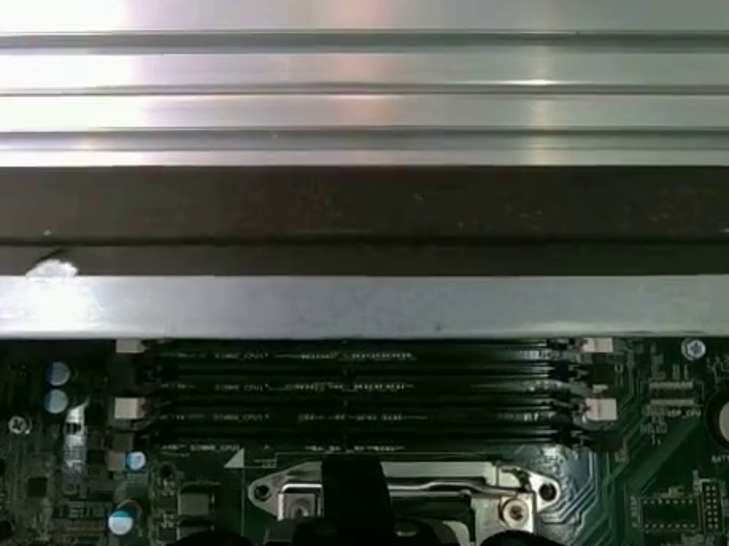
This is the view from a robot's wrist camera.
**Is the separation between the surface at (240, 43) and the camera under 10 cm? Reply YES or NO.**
NO

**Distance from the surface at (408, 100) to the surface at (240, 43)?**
Just about 7 cm.

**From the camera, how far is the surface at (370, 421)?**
About 21 cm.

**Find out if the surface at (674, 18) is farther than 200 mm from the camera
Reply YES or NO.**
YES

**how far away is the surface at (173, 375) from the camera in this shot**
The surface at (173, 375) sits about 21 cm away.

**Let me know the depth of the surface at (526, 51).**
I'd say 25 cm.

